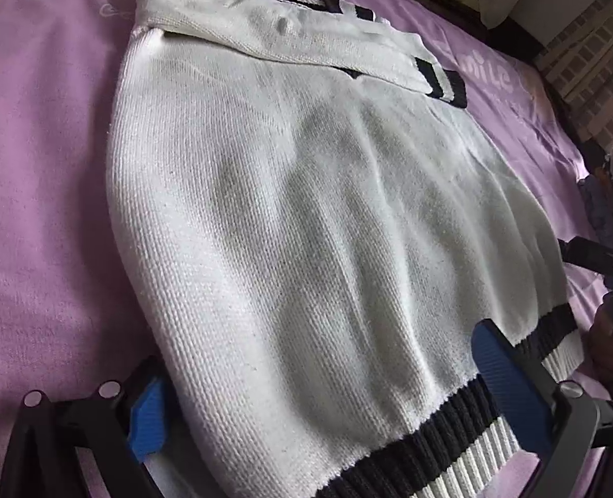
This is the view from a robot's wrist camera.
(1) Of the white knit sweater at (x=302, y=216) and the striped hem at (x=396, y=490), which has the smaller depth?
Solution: The striped hem.
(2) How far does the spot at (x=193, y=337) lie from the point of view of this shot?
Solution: Around 9.2 centimeters.
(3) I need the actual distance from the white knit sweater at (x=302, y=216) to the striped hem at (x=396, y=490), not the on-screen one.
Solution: Around 12.0 centimeters.
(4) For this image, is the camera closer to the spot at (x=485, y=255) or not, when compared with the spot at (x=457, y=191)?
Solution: Yes.
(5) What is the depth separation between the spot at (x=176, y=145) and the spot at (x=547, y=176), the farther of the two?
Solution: Around 23.1 centimeters.
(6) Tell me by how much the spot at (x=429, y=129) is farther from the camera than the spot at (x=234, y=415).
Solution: Around 13.8 centimeters.
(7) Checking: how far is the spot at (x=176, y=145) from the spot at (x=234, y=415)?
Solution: Around 11.3 centimeters.
